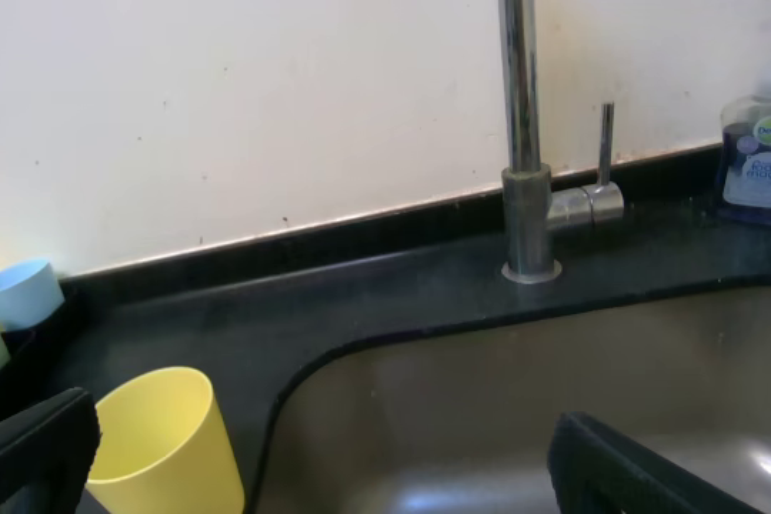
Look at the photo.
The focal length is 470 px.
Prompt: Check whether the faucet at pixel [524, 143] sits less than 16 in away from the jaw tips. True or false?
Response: True.

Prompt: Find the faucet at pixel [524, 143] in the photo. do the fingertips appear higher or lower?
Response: Lower.

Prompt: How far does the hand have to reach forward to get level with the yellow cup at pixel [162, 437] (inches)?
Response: 4.6 in.

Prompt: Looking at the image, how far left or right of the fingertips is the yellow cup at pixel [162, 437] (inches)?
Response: Left 3.8 in.

